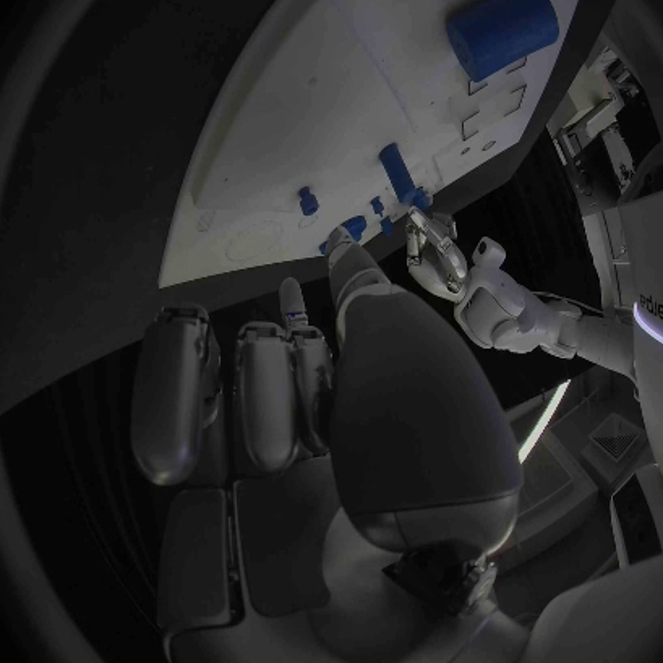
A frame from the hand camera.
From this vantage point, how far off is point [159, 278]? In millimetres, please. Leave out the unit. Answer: 168
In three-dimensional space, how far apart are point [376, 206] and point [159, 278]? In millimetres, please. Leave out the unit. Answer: 258
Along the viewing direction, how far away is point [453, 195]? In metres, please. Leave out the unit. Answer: 0.406
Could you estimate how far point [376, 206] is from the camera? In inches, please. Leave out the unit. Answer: 10.3
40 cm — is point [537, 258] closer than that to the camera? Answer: No
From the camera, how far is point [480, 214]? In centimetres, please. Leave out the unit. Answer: 107.5
